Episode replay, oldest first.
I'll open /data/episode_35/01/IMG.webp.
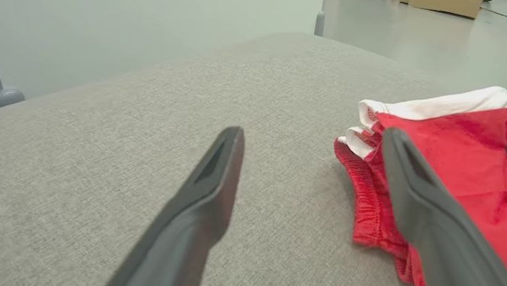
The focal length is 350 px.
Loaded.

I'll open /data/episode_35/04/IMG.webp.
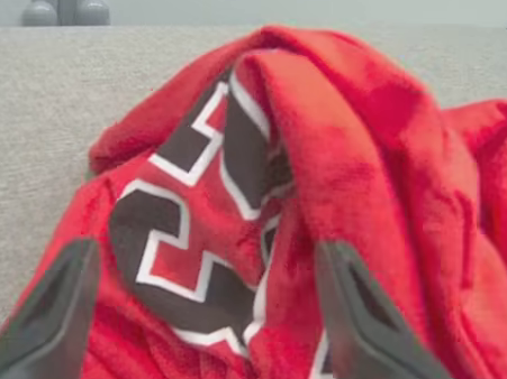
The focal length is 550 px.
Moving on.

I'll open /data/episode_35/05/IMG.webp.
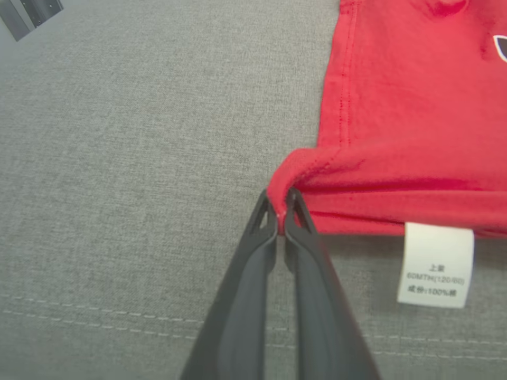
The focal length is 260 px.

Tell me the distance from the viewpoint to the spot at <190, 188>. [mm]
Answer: 137
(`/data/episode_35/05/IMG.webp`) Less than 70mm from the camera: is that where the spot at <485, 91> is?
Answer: no
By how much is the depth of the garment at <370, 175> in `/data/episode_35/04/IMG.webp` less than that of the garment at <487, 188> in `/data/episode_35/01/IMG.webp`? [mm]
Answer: 103
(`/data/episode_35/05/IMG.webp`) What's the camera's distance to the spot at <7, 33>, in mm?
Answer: 605
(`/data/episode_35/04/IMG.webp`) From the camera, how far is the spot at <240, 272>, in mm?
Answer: 139
